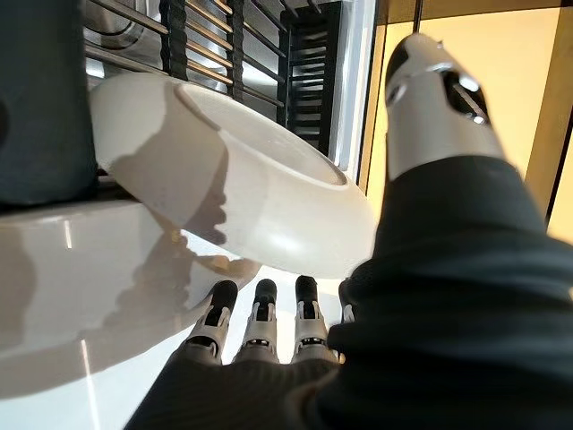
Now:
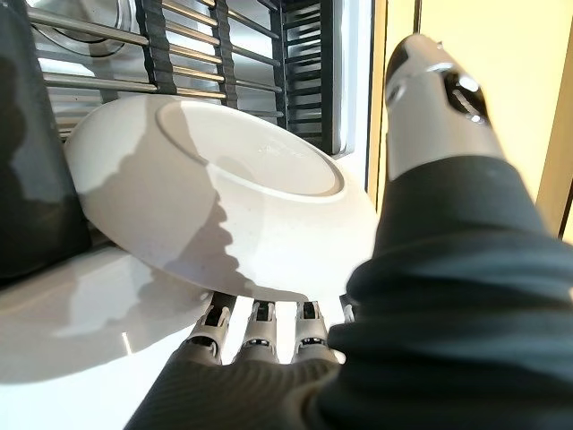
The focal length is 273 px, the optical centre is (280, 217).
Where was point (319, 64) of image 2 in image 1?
[321, 86]
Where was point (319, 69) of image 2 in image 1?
[320, 90]
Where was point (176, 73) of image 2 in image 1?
[190, 67]
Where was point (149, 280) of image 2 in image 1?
[155, 243]
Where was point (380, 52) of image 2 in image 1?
[377, 84]
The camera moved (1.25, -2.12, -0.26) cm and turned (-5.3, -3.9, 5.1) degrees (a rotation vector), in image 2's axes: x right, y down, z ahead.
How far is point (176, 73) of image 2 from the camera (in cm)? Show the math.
Same point in image 1: (190, 67)
Lens distortion: small
Corrected for the turn = (190, 67) rotated by (5.3, 3.9, -5.1) degrees = (191, 44)
Parallax in y = 44 - 73 = -29 px
Pixels from centre = 44 - 217 = -173 px
Depth = (focal length · move down - pixels from centre · move ahead) / parallax = (273 · (-2.12) - (-173) · (-0.26)) / (-29) = (-578.76 - 44.98) / (-29) = -623.74 / (-29) = 21.5 cm
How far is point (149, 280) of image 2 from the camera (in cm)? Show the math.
Same point in image 1: (155, 243)
Lens distortion: small
Corrected for the turn = (155, 243) rotated by (5.3, 3.9, -5.1) degrees = (179, 227)
Parallax in y = 227 - 280 = -53 px
Pixels from centre = 227 - 217 = 10 px
Depth = (focal length · move down - pixels from centre · move ahead) / parallax = (273 · (-2.12) - 10 · (-0.26)) / (-53) = (-578.76 - (-2.6)) / (-53) = -576.16 / (-53) = 10.9 cm
